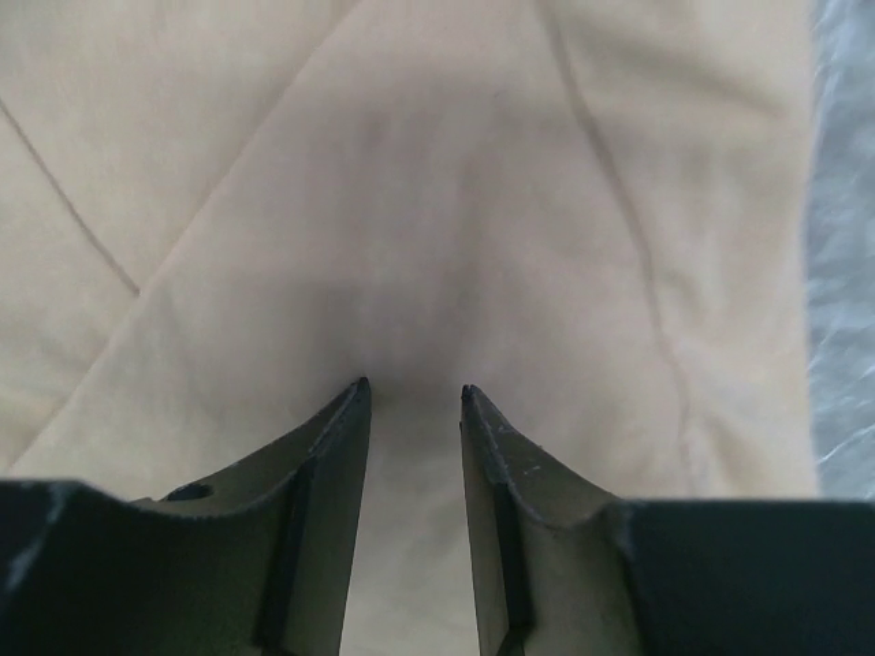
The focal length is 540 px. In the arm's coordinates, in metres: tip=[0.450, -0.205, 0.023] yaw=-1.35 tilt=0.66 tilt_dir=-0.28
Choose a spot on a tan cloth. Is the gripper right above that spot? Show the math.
Tan cloth: at (533, 201)
Where the gripper would land: (404, 382)
Error right in the picture ≈ 0.039 m
Error up in the picture ≈ 0.051 m
Picture right, in the arm's axes = (cos(yaw), sin(yaw)) = (cos(-1.35), sin(-1.35)) = (0.219, -0.976)
Picture up, in the arm's axes = (-sin(yaw), cos(yaw)) = (0.976, 0.219)
Move = error right * picture right + error up * picture up = 0.039 * (0.219, -0.976) + 0.051 * (0.976, 0.219) = (0.058, -0.027) m
New position = tip + move = (0.450, -0.205) + (0.058, -0.027) = (0.508, -0.232) m
Length of the move = sqrt(0.058^2 + (-0.027)^2) = 0.064 m
Lined up (within 0.02 m)? 0.064 >= 0.02, so no
